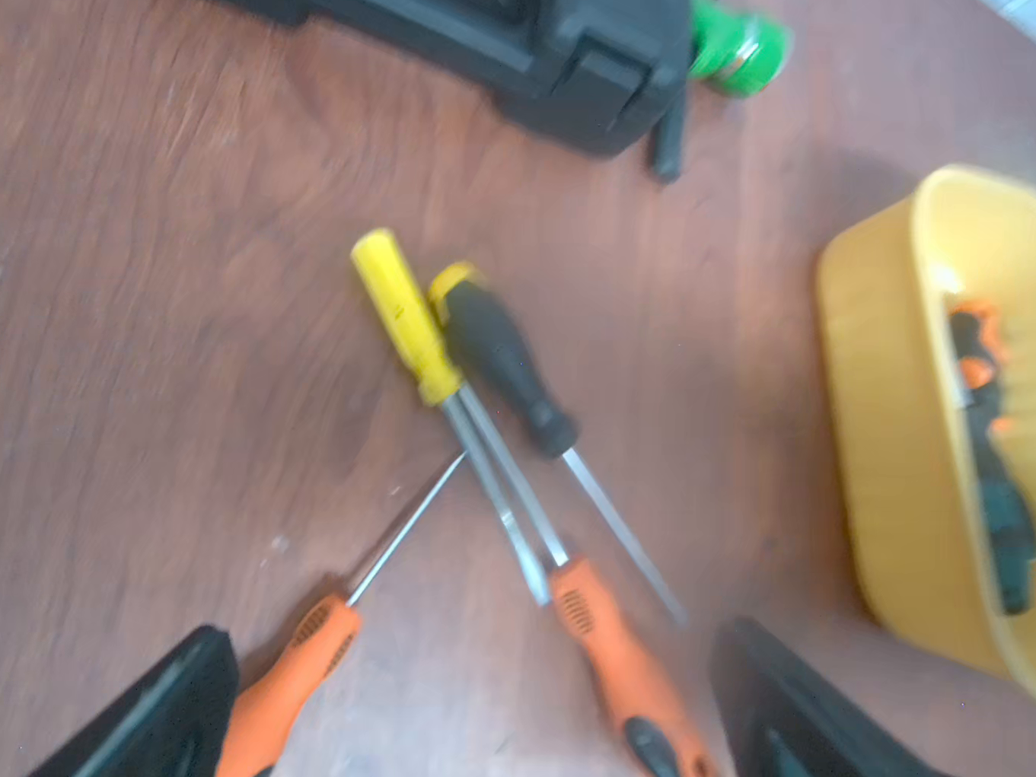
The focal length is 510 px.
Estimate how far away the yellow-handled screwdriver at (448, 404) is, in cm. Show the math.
Actual span ~ 16.4 cm
Endpoints: (367, 234), (545, 604)
Span in pixels = sqrt((545 - 367)**2 + (604 - 234)**2) = 411 px
Depth = focal length * actual span / span in pixels = 510 * 16.4 / 411 = 20.4 cm
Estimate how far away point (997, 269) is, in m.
0.367
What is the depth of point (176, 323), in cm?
19.1
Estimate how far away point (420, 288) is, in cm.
22.8
